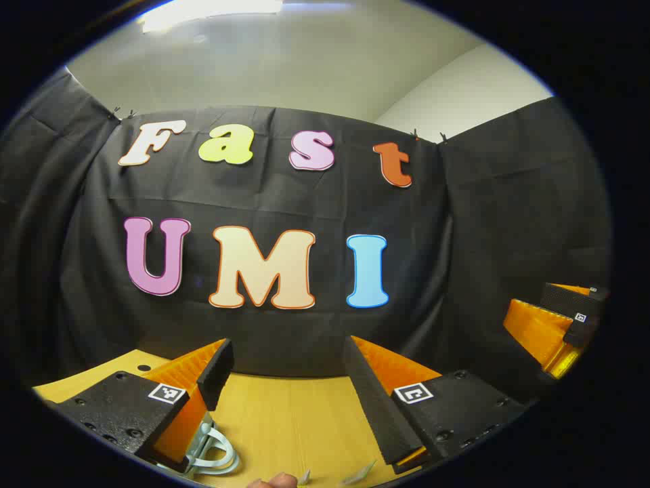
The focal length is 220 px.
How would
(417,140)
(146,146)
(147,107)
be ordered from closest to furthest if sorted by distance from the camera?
(146,146) → (417,140) → (147,107)

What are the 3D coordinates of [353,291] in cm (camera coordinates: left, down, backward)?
(-10.4, 18.6, -74.2)

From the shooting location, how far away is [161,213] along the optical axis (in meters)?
0.592

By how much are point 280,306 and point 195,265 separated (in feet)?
1.058

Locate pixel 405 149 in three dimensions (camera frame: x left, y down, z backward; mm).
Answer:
(-431, -543, -967)

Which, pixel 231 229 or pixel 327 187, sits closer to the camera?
pixel 231 229

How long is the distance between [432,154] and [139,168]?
140.5 centimetres

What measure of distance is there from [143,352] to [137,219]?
1.992ft

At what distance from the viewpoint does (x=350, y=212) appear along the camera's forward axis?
0.805 metres

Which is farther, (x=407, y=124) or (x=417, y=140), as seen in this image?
(x=407, y=124)

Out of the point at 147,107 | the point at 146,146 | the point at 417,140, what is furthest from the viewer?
the point at 147,107

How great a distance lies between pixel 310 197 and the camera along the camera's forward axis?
0.768 meters

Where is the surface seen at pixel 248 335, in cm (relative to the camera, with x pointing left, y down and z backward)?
(24.8, 35.3, -63.5)

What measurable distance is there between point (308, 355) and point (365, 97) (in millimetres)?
2632

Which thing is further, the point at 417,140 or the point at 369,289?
the point at 417,140

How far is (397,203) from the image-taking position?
874mm

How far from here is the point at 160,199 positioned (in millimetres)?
596

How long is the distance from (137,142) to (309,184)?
833 mm

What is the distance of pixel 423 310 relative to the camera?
30.64 inches

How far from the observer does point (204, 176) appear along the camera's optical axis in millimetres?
663

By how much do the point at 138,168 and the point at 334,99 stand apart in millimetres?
2193

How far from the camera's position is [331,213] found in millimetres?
780

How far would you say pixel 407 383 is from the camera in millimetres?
81
